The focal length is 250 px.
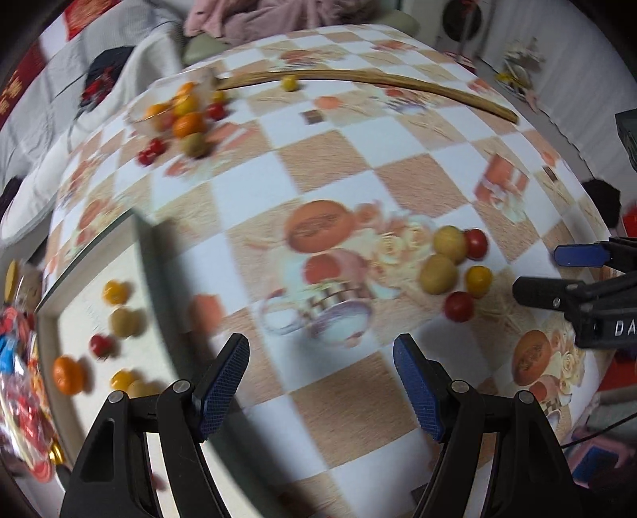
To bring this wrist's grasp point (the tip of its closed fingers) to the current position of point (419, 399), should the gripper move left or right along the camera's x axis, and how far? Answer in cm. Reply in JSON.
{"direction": "right", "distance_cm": 3.7}

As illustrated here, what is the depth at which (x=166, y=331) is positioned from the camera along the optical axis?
5.16 inches

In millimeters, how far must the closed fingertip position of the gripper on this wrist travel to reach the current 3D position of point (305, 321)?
28

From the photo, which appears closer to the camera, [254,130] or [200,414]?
[200,414]

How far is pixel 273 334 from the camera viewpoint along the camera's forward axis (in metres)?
0.155

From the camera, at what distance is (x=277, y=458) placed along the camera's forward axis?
0.127m

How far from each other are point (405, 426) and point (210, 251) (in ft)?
0.615

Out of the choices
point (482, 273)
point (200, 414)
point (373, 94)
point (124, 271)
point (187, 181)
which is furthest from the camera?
point (373, 94)

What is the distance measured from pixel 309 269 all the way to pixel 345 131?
0.145 metres

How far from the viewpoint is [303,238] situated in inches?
6.90

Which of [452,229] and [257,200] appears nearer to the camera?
[452,229]

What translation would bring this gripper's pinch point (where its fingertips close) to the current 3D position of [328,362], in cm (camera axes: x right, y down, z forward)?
(0.5, 2.2, 1.8)

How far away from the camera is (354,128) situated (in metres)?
0.212

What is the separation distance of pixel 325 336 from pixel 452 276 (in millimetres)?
90

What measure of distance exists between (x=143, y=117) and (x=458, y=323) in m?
0.424

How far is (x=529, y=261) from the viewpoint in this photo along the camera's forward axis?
0.529 feet

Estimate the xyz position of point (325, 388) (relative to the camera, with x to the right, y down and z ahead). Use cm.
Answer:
(0.3, 7.3, 14.3)

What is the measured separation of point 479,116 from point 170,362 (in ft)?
1.343

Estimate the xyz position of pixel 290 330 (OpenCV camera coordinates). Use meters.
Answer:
(-0.020, 0.038, 0.155)

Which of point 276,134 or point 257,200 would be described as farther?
point 276,134

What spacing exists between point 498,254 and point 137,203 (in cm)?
34.6

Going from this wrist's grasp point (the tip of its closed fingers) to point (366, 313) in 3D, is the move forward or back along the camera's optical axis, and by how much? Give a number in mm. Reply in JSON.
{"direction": "forward", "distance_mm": 26}

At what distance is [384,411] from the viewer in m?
0.135

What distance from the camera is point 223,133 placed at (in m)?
0.221

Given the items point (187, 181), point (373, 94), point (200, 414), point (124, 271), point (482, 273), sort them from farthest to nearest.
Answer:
point (373, 94), point (187, 181), point (124, 271), point (482, 273), point (200, 414)

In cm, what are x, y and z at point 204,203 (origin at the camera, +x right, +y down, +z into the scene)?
(-10.1, -5.9, 19.1)

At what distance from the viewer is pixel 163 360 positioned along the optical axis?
14.6cm
